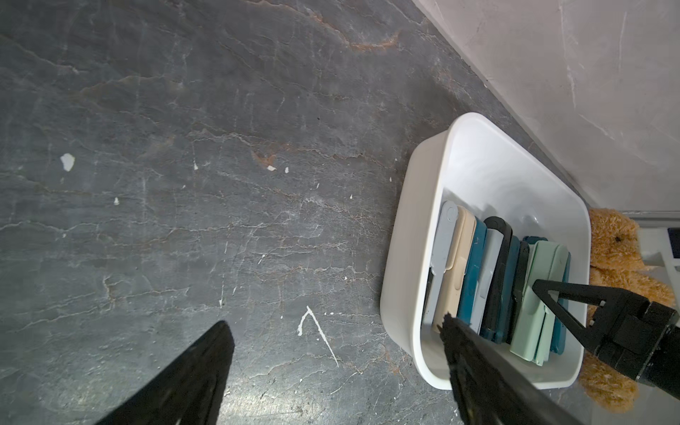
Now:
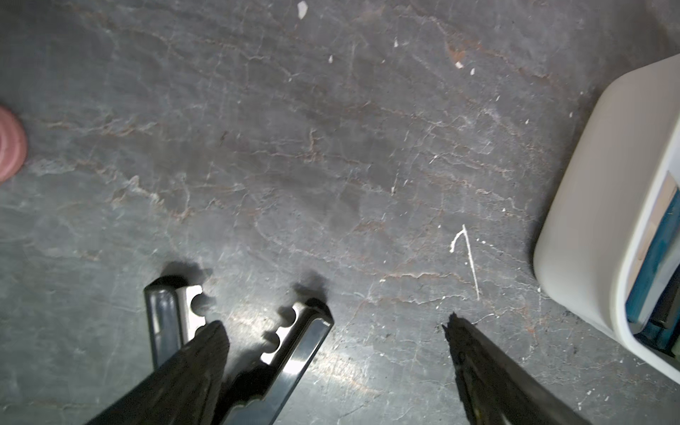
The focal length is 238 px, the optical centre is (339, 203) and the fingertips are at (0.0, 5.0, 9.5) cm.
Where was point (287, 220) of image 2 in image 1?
[88, 381]
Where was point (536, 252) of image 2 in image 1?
[380, 307]
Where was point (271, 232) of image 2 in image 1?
[68, 402]
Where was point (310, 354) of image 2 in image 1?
out of view
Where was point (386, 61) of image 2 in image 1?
[187, 185]
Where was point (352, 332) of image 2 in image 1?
out of view
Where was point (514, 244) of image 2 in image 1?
[363, 304]
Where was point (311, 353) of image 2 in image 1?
out of view
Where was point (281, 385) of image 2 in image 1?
out of view
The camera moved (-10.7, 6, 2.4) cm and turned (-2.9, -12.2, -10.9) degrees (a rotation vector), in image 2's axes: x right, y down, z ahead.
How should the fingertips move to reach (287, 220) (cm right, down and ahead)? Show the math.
Match in image 1: (88, 381)
Lens distortion: small
Without the rotation = (88, 381) rotated by (2.9, 12.2, 10.9) degrees = (161, 299)
Shift in x = 161 - 287 = -126 px
Pixels from centre = 161 - 339 = -178 px
Depth = (focal length · move right - pixels from centre · move ahead) / shift = (238 · (-10.7) - (-178) · 2.4) / (-126) = (-2546.6 - (-427.2)) / (-126) = -2119.4 / (-126) = 16.8 cm
Right of the camera = (x - centre x) · depth / focal length = (287 - 339) · 16.8 / 238 = -3.7 cm
Down from the camera = (y - centre y) · depth / focal length = (220 - 203) · 16.8 / 238 = 1.2 cm
From the fingertips = (right, down, depth) - fingertips = (-3.7, 1.2, 16.8) - (0.0, 5.0, 9.5) = (-3.7, -3.8, 7.3) cm
Between the fingers? no
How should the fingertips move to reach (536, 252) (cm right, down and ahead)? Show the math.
Match in image 1: (380, 307)
Lens distortion: small
Without the rotation = (380, 307) rotated by (2.9, 12.2, 10.9) degrees = (413, 309)
Shift in x = 413 - 536 = -123 px
Pixels from centre = 413 - 339 = 74 px
Depth = (focal length · move right - pixels from centre · move ahead) / shift = (238 · (-10.7) - 74 · 2.4) / (-123) = (-2546.6 - 177.6) / (-123) = -2724.2 / (-123) = 22.1 cm
Right of the camera ≈ 18.3 cm
Down from the camera ≈ 4.3 cm
From the fingertips = (right, down, depth) - fingertips = (18.3, 4.3, 22.1) - (0.0, 5.0, 9.5) = (18.3, -0.7, 12.6) cm
Between the fingers? no
